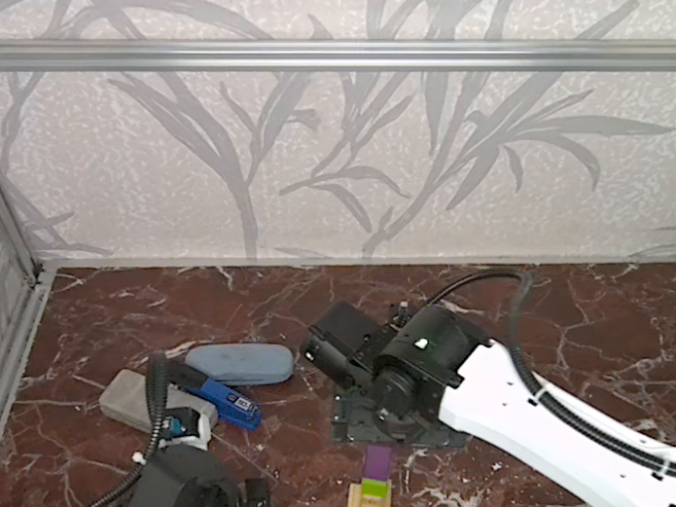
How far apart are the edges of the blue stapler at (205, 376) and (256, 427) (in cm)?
10.3
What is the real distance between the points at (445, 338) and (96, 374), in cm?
70.4
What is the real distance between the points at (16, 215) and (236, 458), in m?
0.568
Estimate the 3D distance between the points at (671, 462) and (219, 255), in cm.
93.6
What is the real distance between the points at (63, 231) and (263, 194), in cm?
35.6
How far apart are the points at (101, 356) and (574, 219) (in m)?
0.817
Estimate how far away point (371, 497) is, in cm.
86.8
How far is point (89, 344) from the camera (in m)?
1.137
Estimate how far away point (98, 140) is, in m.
1.092
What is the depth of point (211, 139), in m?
1.097
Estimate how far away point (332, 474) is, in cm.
98.5
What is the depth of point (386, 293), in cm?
120.7
